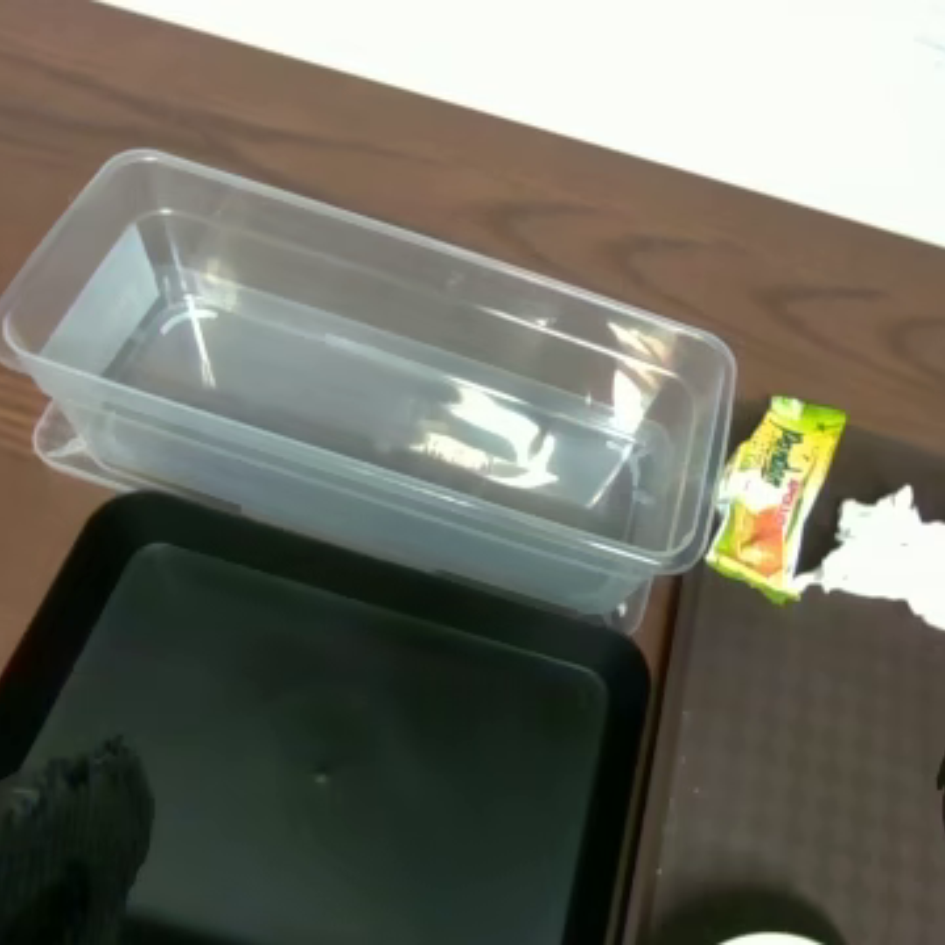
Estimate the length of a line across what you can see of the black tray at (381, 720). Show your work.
Real size ≈ 27.6 cm
Edge pixels: (6, 671), (621, 858)
Size in pixels = sqrt((621 - 6)^2 + (858 - 671)^2) = 643 px
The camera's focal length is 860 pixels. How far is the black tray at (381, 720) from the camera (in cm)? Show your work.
Distance = focal length * real size / size in pixels = 860 * 27.6 / 643 = 36.9 cm
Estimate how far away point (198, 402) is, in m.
0.46
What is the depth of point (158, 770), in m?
0.37
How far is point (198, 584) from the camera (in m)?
0.41
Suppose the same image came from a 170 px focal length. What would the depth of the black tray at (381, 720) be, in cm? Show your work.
Distance = focal length * real size / size in pixels = 170 * 27.6 / 643 = 7.3 cm
